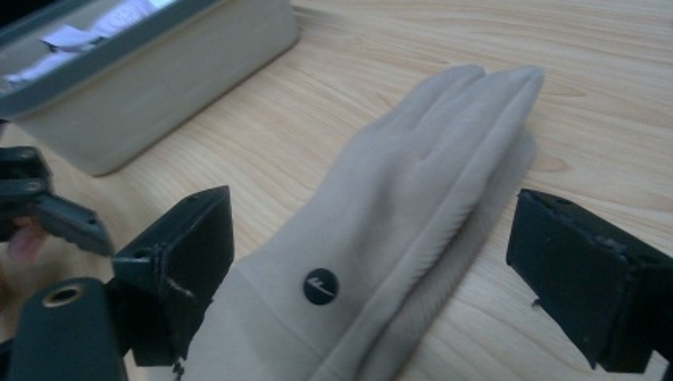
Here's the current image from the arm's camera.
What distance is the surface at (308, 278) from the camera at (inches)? about 5.7in
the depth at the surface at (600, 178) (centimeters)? about 18.0cm
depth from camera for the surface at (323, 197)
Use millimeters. about 181mm
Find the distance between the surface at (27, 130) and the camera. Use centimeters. about 24.7cm
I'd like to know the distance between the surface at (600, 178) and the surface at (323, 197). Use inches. about 5.8in
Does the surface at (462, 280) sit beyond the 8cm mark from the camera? yep
